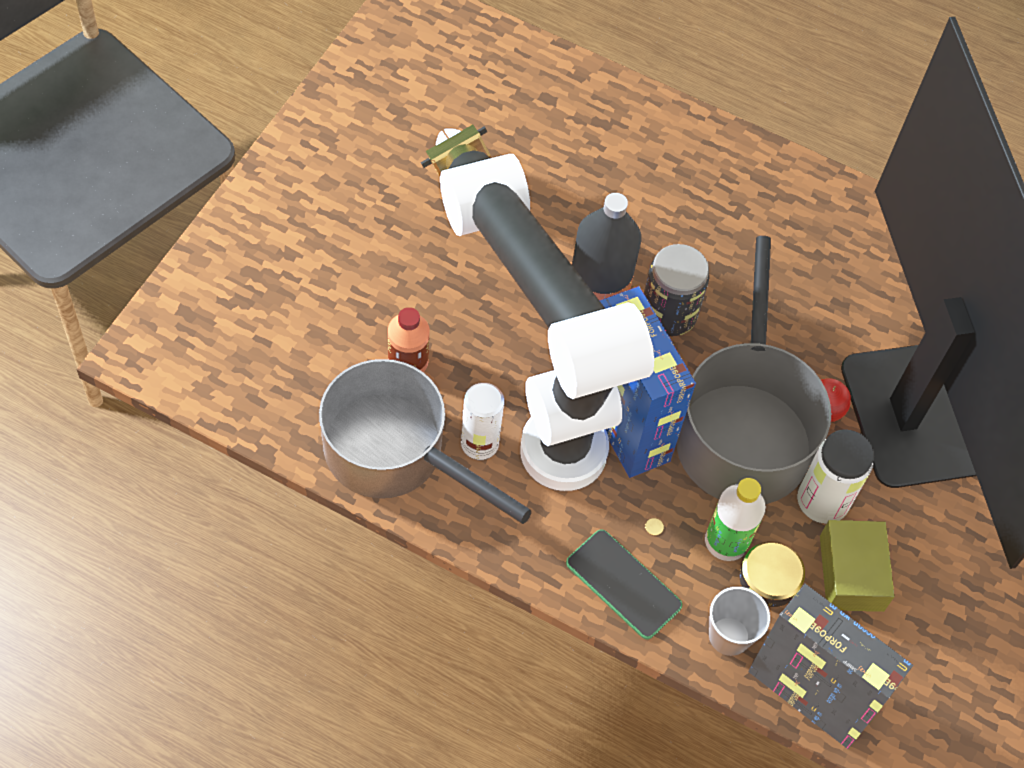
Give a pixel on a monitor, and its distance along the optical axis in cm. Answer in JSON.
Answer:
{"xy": [958, 298], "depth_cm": 217.6}

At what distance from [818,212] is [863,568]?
2.049 feet

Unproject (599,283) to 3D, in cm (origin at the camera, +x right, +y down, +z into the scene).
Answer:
(12.0, -13.8, 227.1)

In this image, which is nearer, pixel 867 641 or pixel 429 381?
pixel 867 641

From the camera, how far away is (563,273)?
6.885 feet

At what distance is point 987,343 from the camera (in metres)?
2.121

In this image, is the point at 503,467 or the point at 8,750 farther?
the point at 8,750

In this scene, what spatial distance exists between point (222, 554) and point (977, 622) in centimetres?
145.5

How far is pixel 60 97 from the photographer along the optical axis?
3.036 m

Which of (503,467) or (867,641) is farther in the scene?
(503,467)

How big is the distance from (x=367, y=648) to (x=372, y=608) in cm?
7.9

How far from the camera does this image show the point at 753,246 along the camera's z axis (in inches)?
99.88

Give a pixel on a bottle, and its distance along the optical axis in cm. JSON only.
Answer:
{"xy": [735, 520], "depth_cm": 217.3}

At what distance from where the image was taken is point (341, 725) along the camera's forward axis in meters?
2.963

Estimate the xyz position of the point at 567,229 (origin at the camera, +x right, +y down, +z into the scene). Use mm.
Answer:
(85, -236, 2530)

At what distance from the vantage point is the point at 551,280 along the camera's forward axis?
6.865ft

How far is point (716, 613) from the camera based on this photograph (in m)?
2.202

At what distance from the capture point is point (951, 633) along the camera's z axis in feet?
7.363

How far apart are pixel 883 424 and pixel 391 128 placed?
88.6 centimetres
